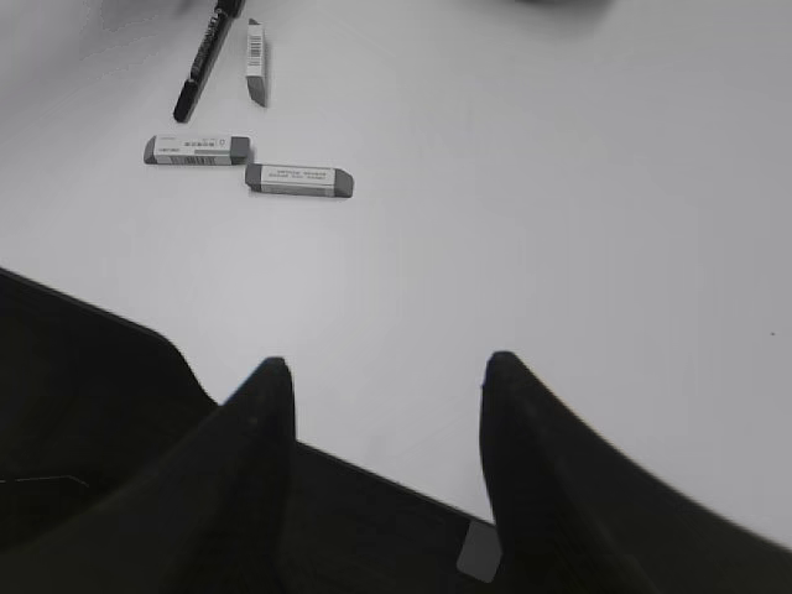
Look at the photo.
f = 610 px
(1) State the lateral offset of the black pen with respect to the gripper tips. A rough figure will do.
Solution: 12 centimetres left.
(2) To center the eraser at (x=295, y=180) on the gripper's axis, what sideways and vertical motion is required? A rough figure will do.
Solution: 5 centimetres left / 3 centimetres down.
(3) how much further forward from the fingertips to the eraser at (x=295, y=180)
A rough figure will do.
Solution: 26 centimetres.
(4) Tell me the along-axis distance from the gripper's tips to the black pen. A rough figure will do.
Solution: 32 centimetres.
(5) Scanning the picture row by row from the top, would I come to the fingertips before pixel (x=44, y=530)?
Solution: Yes.
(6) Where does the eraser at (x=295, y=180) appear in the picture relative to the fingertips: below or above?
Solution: Above.
